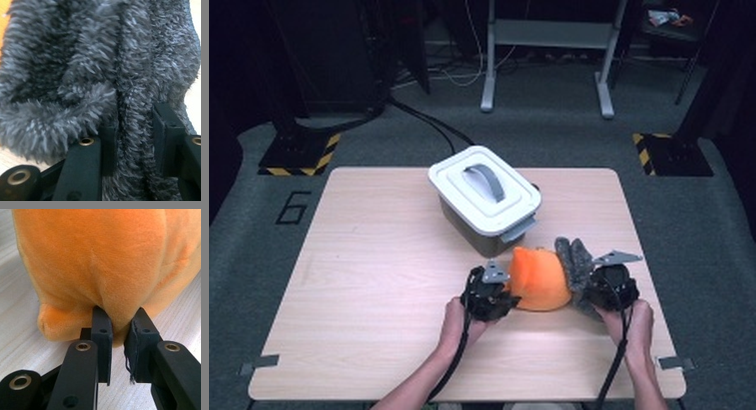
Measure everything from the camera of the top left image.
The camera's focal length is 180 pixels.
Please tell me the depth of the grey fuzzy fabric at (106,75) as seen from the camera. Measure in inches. Depth: 3.6 in.
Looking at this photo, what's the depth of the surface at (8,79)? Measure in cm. The surface at (8,79) sits about 8.3 cm away.
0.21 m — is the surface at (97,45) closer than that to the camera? Yes.
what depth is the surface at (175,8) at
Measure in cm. Somewhere near 11.0 cm.
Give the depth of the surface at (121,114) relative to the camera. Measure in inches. Maybe 3.6 in.
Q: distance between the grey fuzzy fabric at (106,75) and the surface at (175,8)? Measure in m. Best guess: 0.066 m.
